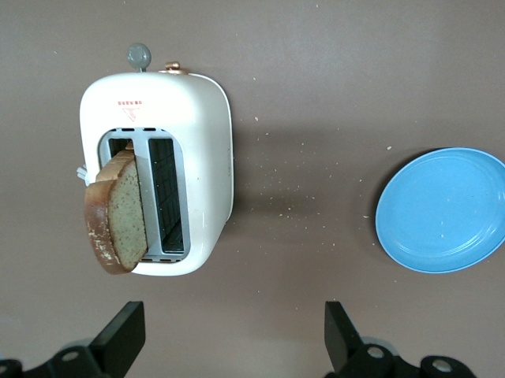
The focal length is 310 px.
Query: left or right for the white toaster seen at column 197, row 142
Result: Left, judging by the image.
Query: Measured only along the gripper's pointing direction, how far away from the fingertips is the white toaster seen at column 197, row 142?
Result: The white toaster seen at column 197, row 142 is 6 inches ahead.
